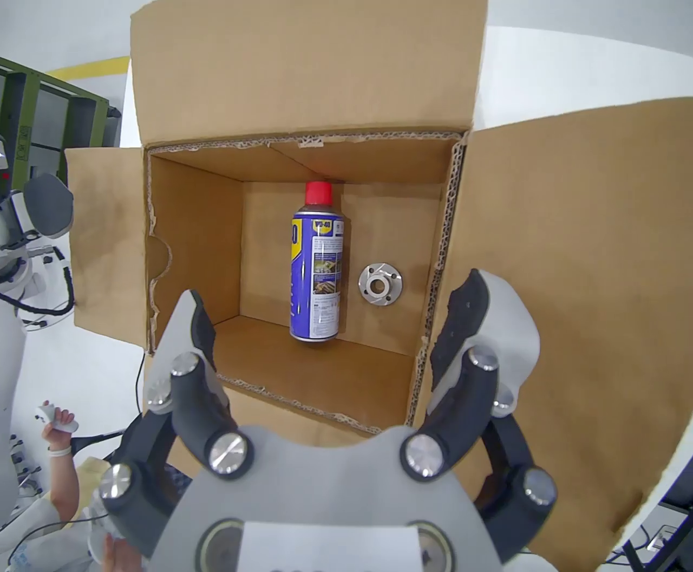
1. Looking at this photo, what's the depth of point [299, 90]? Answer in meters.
0.179 metres
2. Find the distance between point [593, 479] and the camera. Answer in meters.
0.104 metres
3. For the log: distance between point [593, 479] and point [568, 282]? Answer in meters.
0.095 metres
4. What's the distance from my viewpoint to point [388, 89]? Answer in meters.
0.159 metres
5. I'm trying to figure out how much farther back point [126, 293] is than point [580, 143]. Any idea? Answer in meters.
0.187 metres
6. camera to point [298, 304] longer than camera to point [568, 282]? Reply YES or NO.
YES
